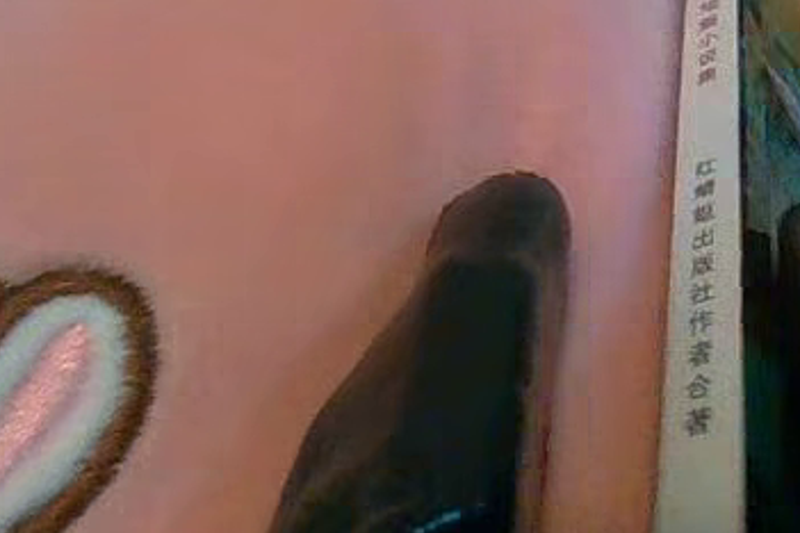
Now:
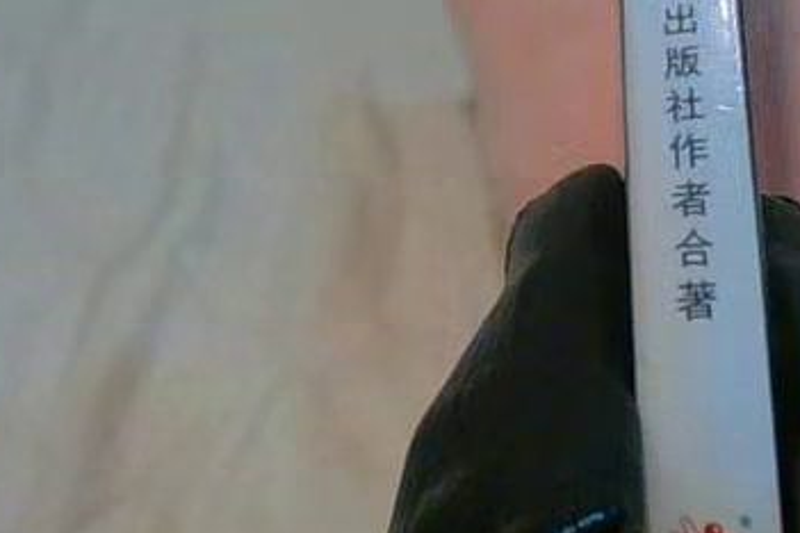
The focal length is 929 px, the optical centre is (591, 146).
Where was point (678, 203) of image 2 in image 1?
moved
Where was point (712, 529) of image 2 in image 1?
moved
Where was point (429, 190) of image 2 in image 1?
out of view
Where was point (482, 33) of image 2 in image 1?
out of view
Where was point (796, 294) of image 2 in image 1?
on the gripper
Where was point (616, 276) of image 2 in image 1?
on the gripper
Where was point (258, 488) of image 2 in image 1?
out of view
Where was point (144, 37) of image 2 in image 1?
out of view
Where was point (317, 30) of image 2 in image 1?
out of view
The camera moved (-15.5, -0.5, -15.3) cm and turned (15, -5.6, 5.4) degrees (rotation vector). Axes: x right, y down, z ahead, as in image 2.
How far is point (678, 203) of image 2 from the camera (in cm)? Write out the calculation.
In image 1: it moved, so can't triangulate
Estimated depth ≈ 7.1 cm
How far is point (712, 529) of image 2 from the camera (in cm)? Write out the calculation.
In image 1: it moved, so can't triangulate
Estimated depth ≈ 6.1 cm
